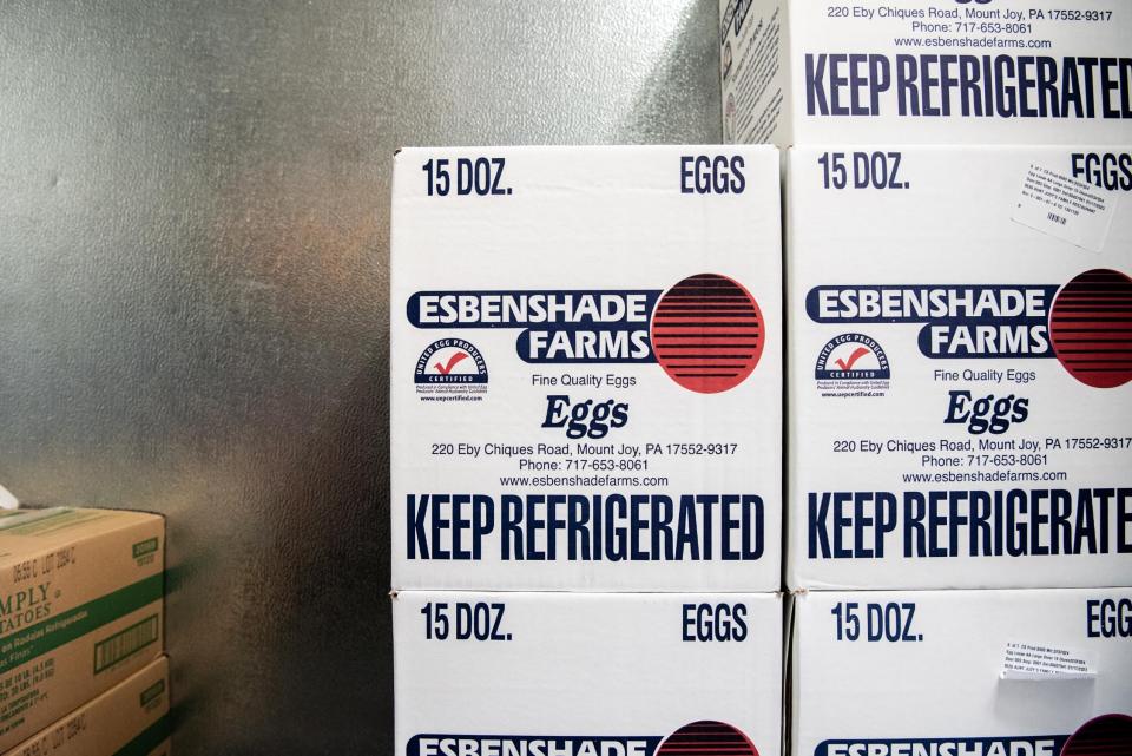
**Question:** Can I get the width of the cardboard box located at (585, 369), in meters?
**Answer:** 0.305

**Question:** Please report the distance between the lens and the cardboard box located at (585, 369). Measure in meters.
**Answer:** 0.646

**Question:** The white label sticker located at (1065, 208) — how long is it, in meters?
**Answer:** 0.074

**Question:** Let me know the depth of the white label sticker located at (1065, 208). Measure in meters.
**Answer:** 0.645

